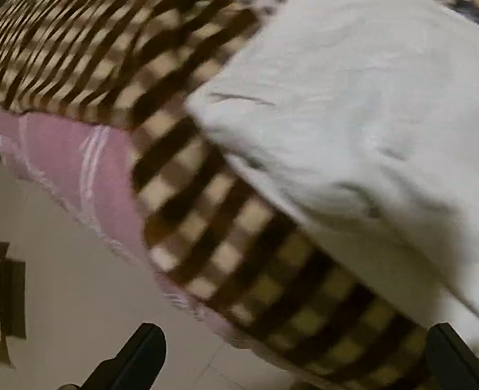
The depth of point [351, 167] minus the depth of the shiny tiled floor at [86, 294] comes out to -0.612m.
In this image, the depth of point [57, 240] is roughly 0.827m.
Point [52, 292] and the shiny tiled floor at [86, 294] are 0.150m apart.
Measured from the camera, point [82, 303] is 0.746m away.
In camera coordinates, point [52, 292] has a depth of 0.785m.
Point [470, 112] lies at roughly 0.143m from the camera.
